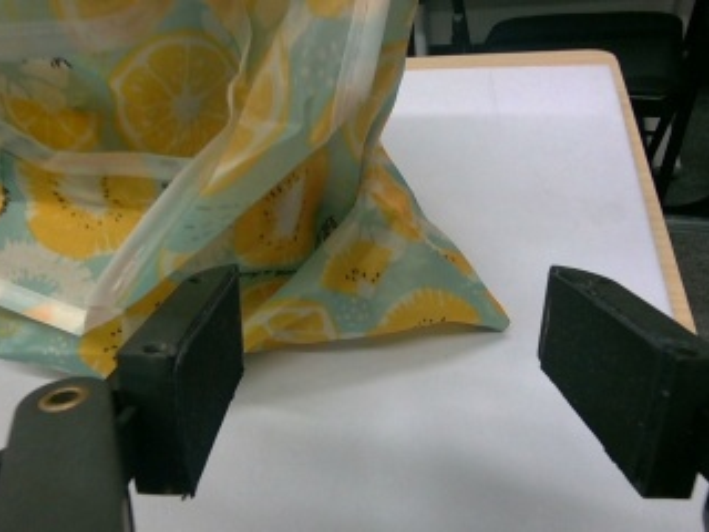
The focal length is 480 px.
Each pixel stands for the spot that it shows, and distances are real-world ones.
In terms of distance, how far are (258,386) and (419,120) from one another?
0.780 ft

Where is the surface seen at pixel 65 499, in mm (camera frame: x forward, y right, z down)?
(47, -29, 23)

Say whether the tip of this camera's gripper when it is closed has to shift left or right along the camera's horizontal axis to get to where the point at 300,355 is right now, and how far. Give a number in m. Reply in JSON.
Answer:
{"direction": "left", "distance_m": 0.030}

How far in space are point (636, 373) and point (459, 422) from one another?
0.341ft

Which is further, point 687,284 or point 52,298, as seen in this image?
point 687,284

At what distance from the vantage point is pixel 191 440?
0.07 meters

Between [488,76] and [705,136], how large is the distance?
137.3cm

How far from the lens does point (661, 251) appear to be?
21.8 centimetres

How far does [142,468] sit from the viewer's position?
2.69 inches

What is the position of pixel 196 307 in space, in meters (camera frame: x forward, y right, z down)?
(0.080, -0.026, 0.007)

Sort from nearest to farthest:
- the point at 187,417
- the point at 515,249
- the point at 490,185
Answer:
1. the point at 187,417
2. the point at 515,249
3. the point at 490,185

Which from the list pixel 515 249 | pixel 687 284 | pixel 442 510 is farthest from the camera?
pixel 687 284

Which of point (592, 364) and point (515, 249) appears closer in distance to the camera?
point (592, 364)

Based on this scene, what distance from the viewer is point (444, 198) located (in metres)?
0.28

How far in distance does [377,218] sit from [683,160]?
4.883 feet

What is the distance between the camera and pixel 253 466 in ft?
0.55

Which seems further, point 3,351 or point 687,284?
point 687,284

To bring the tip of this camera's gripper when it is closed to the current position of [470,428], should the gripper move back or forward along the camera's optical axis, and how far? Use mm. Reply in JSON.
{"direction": "forward", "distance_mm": 55}

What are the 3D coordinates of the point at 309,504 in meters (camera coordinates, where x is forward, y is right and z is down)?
(0.155, -0.015, 0.077)

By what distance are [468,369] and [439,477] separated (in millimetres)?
45

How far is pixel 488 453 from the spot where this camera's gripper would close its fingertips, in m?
0.08

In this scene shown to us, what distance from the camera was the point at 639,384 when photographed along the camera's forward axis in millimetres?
73

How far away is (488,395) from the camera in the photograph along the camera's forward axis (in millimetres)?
177

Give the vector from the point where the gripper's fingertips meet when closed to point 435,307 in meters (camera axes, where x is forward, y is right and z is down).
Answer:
(0.068, 0.022, 0.009)

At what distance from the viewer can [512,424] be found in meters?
0.17

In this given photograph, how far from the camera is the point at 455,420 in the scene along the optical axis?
0.562ft
